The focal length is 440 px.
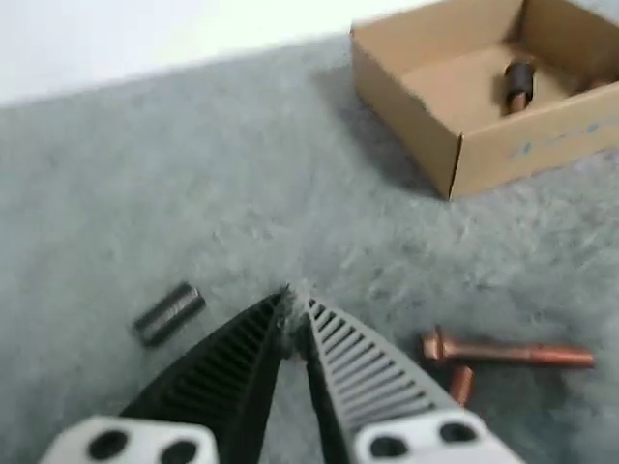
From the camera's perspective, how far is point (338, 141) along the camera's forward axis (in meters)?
0.317

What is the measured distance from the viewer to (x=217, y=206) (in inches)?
11.28

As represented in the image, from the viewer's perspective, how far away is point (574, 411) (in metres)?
0.181

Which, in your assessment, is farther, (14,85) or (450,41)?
(14,85)

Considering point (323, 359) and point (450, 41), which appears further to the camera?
point (450, 41)

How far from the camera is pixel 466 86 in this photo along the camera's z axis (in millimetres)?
340

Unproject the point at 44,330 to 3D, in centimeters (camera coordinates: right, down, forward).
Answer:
(-14.3, 5.3, 23.7)

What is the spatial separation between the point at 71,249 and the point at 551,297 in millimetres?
276

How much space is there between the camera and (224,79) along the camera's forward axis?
396 millimetres

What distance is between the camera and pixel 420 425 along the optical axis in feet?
0.251

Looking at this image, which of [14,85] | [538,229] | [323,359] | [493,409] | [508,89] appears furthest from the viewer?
[14,85]

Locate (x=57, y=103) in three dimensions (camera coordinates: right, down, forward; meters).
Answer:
(-0.230, -0.118, 0.400)

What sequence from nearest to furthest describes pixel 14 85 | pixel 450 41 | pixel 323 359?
pixel 323 359
pixel 450 41
pixel 14 85

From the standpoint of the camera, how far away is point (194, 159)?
32.2cm

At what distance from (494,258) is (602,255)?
0.174ft

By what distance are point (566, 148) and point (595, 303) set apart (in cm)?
10.1

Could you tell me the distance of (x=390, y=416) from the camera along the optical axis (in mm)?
83

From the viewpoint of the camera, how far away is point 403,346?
20.8 centimetres

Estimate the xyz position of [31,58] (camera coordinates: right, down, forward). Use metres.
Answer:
(-0.245, -0.154, 0.385)

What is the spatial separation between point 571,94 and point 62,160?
386 millimetres

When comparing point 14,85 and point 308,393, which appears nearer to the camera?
point 308,393

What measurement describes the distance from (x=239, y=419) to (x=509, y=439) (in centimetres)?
14.3

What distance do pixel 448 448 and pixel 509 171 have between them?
0.735 feet
